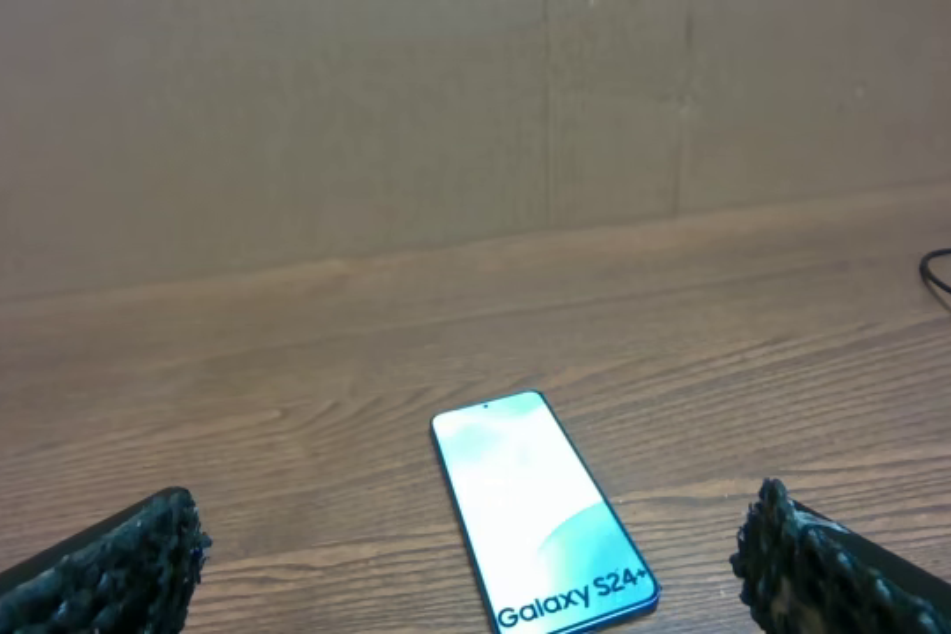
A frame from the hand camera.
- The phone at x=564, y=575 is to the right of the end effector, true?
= yes
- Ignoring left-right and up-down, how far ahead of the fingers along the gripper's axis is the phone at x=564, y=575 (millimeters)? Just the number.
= 110
